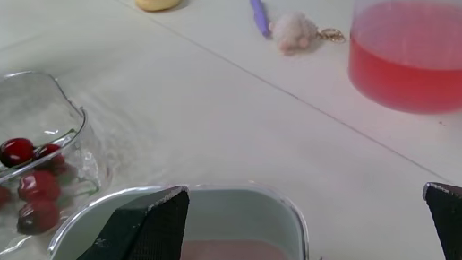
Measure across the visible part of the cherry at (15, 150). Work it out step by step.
Actual size ≈ 2.5 cm
Edges: (12, 139), (19, 163)
Size in the image = sqrt((19 - 12)^2 + (163 - 139)^2) = 25 px
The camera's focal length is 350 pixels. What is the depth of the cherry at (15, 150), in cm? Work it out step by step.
Depth = focal length * actual size / size in the image = 350 * 2.5 / 25 = 35.0 cm
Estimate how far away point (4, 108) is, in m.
0.41
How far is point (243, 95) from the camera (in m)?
0.41
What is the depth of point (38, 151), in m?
0.35
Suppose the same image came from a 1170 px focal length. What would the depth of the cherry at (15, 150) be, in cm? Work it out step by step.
Depth = focal length * actual size / size in the image = 1170 * 2.5 / 25 = 117.0 cm
